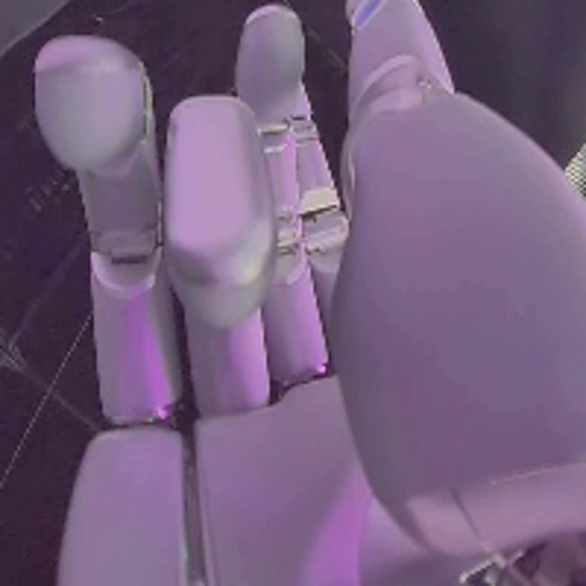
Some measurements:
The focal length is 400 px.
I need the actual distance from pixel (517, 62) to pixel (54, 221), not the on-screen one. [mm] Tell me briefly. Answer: The actual distance between pixel (517, 62) and pixel (54, 221) is close to 1248 mm.
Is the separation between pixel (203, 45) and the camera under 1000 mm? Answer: yep
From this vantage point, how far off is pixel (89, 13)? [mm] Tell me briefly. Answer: In this image, the depth of pixel (89, 13) is roughly 624 mm.
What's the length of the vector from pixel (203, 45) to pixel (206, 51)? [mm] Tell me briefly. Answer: The 3D distance between pixel (203, 45) and pixel (206, 51) comes to 12 mm.
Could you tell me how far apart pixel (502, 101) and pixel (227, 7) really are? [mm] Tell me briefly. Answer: The straight-line distance between pixel (502, 101) and pixel (227, 7) is 863 mm.
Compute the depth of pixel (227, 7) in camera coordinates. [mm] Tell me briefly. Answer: Measured from the camera, pixel (227, 7) is 769 mm away.
